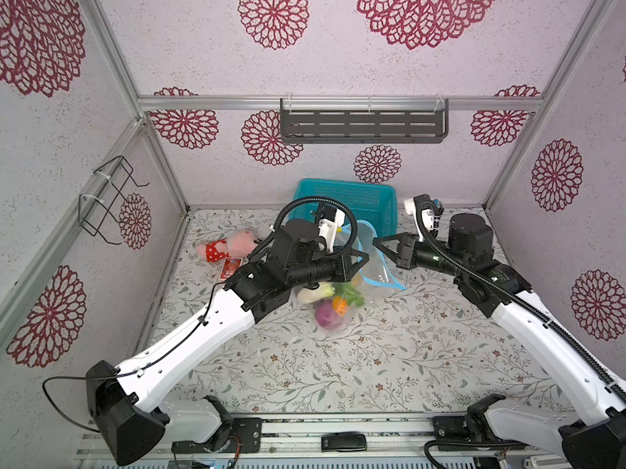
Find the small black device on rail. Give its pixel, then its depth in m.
(332, 441), 0.723 m
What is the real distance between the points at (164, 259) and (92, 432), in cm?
75.6
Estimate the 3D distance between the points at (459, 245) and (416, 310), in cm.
46.0
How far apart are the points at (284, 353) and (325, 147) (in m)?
0.67
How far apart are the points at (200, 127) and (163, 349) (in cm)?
79.4
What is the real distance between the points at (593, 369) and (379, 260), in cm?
37.7
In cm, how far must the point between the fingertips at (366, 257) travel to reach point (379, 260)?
3.9
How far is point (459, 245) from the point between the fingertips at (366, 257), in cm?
18.6
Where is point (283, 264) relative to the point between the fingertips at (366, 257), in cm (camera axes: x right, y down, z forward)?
-15.3, 0.2, -16.2
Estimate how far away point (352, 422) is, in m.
0.78
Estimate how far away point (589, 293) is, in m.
0.82
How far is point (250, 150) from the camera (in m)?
1.09
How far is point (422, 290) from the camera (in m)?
1.01
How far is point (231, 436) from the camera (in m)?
0.74
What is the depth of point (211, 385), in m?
0.83
